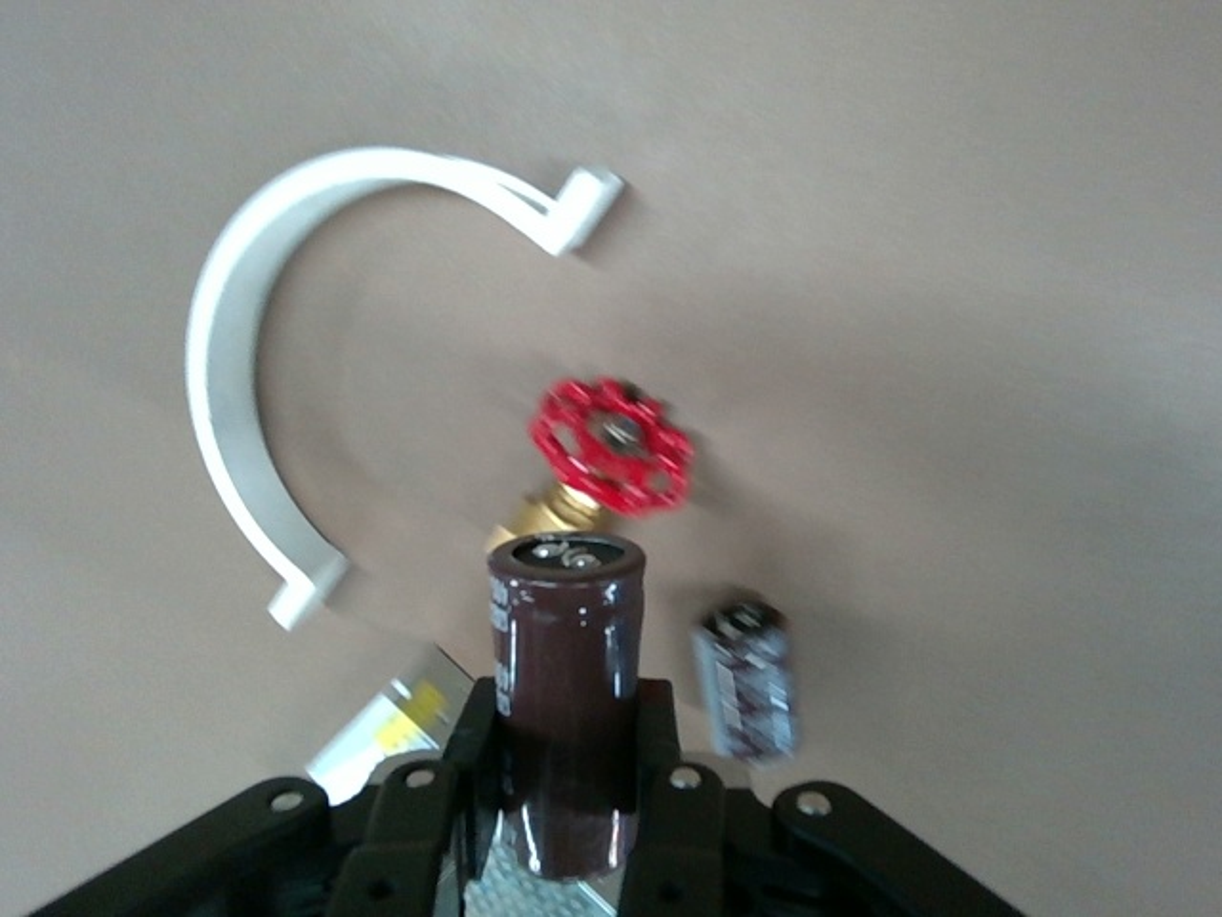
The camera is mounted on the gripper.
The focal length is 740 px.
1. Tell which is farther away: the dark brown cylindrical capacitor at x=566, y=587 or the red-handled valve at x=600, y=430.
The red-handled valve
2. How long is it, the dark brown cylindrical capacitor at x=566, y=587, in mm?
~65 mm
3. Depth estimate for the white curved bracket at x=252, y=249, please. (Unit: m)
~0.245 m
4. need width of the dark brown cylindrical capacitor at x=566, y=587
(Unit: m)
~0.026 m
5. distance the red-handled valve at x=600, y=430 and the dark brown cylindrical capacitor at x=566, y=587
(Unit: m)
~0.095 m
